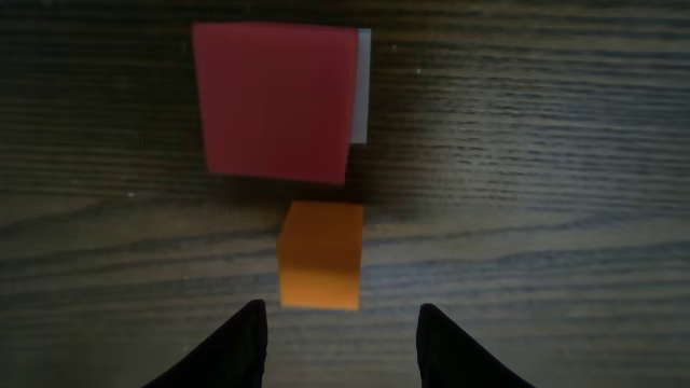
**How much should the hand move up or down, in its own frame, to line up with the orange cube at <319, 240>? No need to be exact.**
up by 16 mm

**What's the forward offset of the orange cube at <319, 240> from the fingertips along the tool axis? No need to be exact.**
17 mm

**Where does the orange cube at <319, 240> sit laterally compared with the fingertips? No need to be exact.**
left by 7 mm

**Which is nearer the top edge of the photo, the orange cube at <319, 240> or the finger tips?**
the orange cube at <319, 240>

